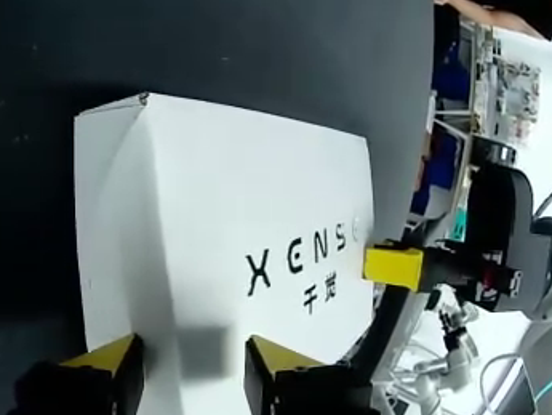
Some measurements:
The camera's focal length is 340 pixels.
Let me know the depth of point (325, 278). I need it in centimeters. 19.9 centimetres
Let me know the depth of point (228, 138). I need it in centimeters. 11.9 centimetres
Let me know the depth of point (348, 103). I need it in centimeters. 29.3 centimetres
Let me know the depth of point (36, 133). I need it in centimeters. 9.5 centimetres
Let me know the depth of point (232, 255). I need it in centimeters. 12.2 centimetres
